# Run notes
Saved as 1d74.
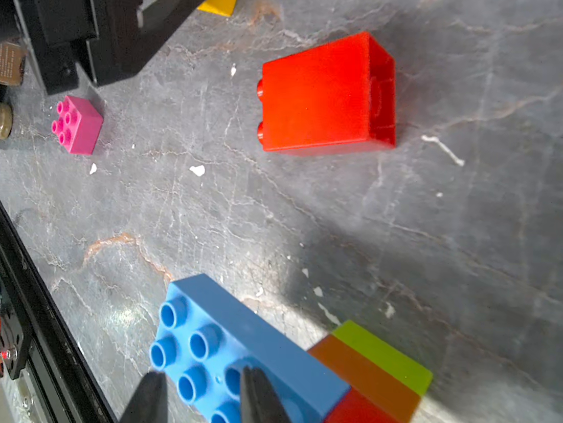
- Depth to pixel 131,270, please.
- ~22.6 cm
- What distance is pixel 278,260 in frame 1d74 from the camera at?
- ~16.7 cm
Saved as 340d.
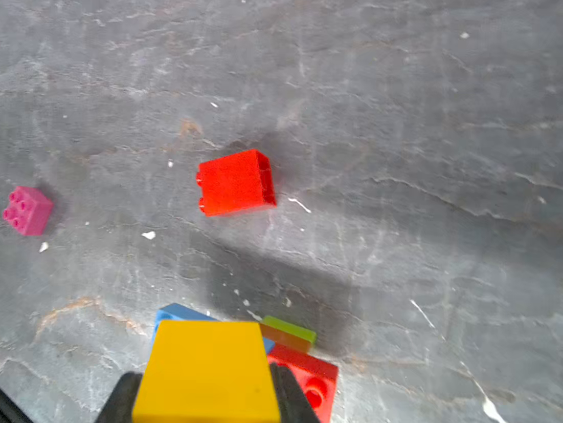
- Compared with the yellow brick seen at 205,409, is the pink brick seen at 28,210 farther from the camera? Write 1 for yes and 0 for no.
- 1
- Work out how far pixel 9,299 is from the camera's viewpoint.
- ~28.4 cm
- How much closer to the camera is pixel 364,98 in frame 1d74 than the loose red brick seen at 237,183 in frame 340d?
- 9.1 cm
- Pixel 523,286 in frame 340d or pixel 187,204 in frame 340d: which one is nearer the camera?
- pixel 523,286 in frame 340d
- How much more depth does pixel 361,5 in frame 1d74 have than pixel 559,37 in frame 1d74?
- ~2.5 cm
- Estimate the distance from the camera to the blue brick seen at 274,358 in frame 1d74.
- ~10.5 cm
